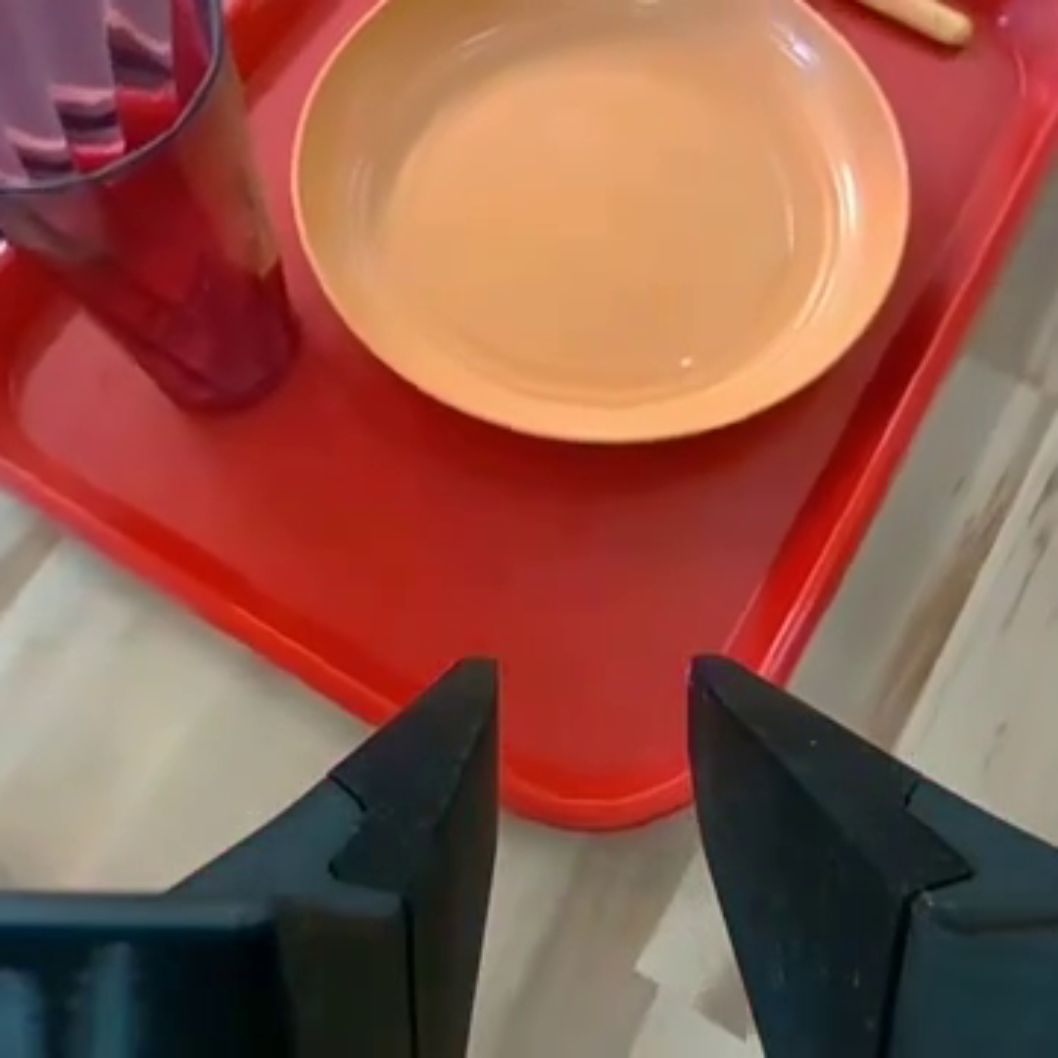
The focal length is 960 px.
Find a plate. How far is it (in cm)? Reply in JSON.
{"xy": [601, 177], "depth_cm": 41.9}
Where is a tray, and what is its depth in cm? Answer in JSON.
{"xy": [389, 539], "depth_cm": 36.9}
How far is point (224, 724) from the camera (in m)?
0.346
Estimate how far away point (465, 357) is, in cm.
38.8
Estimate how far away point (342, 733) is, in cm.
34.5
